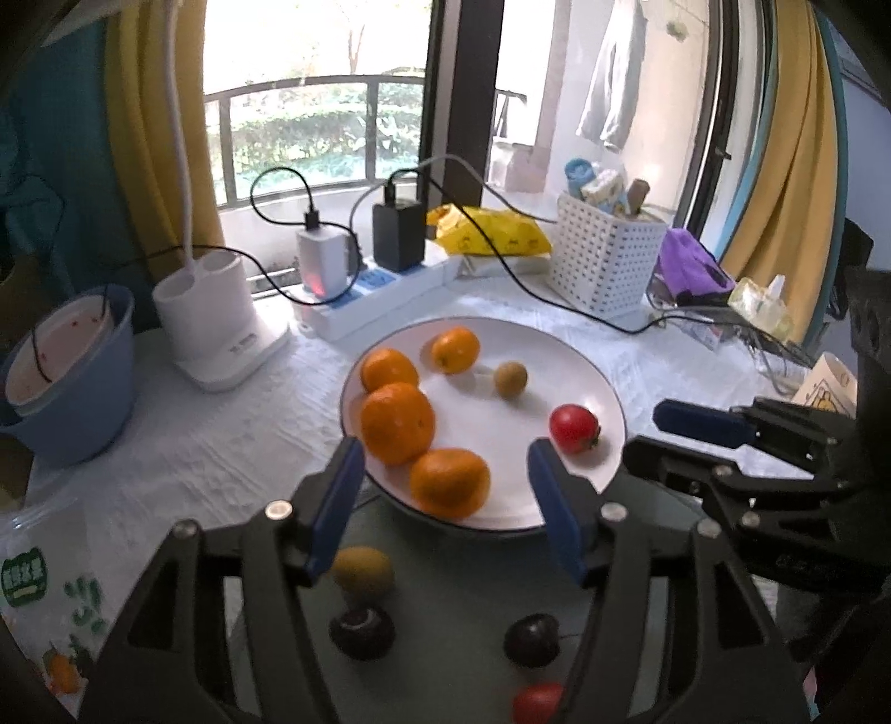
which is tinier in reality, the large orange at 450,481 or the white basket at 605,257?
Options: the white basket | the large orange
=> the large orange
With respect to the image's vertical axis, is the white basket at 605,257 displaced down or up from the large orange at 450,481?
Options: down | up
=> up
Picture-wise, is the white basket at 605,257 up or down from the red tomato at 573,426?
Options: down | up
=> up
